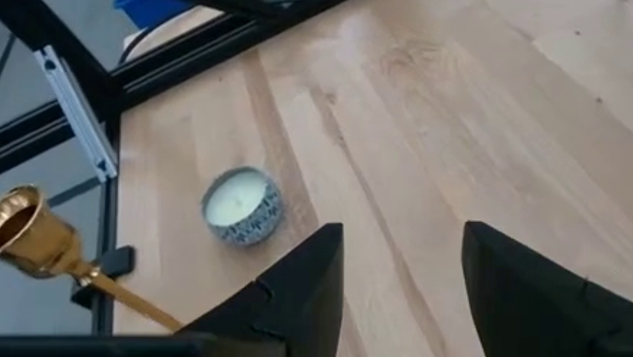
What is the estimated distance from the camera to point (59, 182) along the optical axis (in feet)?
6.849

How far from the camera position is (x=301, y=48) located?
1.721ft

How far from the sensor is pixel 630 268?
0.855 ft

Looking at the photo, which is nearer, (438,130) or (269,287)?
(269,287)

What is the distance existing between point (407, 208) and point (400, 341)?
9.8cm

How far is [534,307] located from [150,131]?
0.520 metres

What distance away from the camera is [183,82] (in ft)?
1.879

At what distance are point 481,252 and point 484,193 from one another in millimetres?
256

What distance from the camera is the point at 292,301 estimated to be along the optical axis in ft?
0.226

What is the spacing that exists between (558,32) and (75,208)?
193.7cm

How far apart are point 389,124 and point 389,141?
0.020 m

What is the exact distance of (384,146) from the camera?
0.391 metres

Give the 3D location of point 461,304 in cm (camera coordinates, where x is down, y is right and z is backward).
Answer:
(7.9, 9.1, -28.9)

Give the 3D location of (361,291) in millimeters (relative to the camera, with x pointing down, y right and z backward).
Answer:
(77, 32, -321)

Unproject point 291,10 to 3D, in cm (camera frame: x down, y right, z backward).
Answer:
(-19.8, -2.9, -54.7)

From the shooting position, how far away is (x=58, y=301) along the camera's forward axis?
5.354 feet

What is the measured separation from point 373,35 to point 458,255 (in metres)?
0.277

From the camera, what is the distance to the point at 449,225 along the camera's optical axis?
1.065 ft

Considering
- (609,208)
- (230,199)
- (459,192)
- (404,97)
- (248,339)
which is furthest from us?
(404,97)

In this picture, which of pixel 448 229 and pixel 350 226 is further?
pixel 350 226

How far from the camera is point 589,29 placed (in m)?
0.381

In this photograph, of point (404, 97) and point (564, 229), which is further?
point (404, 97)

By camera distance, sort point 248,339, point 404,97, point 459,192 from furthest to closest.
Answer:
point 404,97 → point 459,192 → point 248,339
